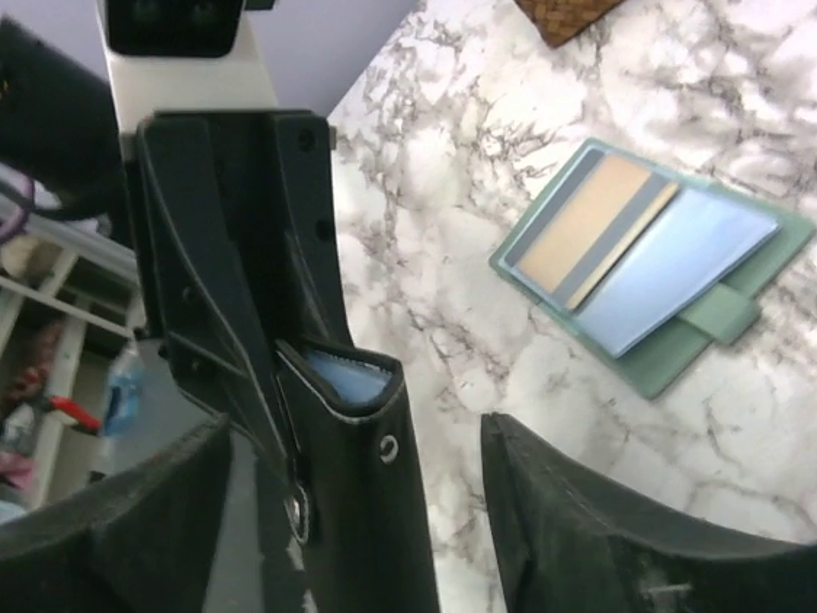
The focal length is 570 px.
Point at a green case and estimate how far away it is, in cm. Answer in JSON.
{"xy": [724, 311], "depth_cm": 25.3}
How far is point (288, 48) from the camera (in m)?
0.735
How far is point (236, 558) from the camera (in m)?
0.500
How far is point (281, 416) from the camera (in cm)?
17.5
